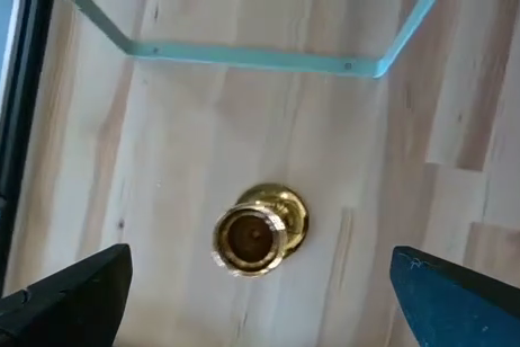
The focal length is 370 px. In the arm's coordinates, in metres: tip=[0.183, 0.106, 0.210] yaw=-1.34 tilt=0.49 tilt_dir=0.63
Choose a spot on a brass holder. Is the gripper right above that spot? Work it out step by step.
Brass holder: at (262, 227)
Spot straight below the gripper: (280, 260)
Gap right in the picture ≈ -0.009 m
Gap up in the picture ≈ 0.015 m
Picture right, in the arm's axes = (cos(yaw), sin(yaw)) = (cos(-1.34), sin(-1.34)) = (0.229, -0.973)
Picture up, in the arm's axes = (-sin(yaw), cos(yaw)) = (0.973, 0.229)
Move = gap right × picture right + gap up × picture up = -0.009 × (0.229, -0.973) + 0.015 × (0.973, 0.229) = (0.013, 0.012) m
Goal = tip + move = (0.183, 0.106) + (0.013, 0.012) = (0.196, 0.118) m
Length of the move = √(0.013² + 0.012²) = 0.018 m
Lined up (within 0.02 m)? 0.018 < 0.02, so yes
